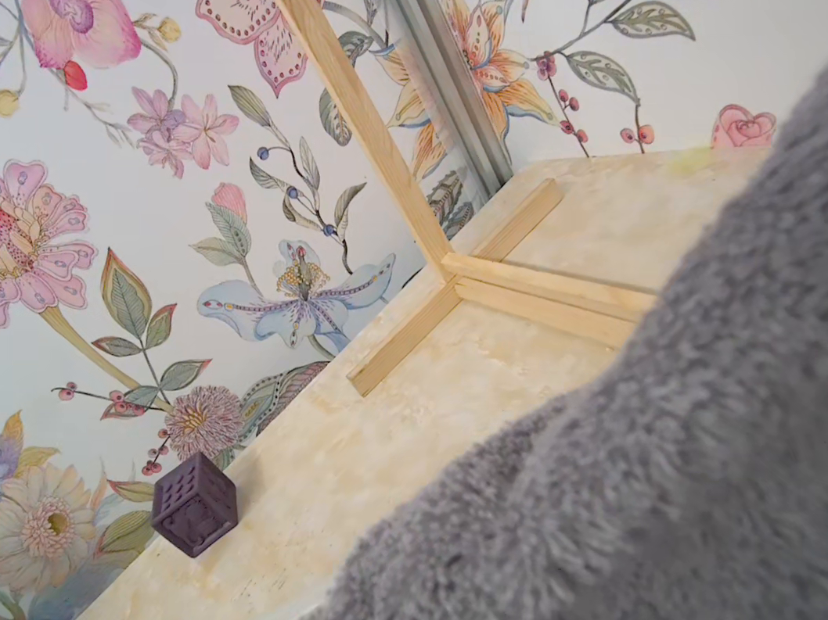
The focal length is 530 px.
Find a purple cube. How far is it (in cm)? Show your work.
Pixel: (194, 513)
Edges: (168, 473), (219, 538)
Size in pixels = sqrt((219 - 168)**2 + (538 - 473)**2) = 83 px
Real size ~ 7.8 cm
Depth = focal length * real size / size in pixels = 530 * 7.8 / 83 = 49.8 cm
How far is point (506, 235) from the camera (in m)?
0.496
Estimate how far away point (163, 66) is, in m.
0.490
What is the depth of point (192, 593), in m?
0.449
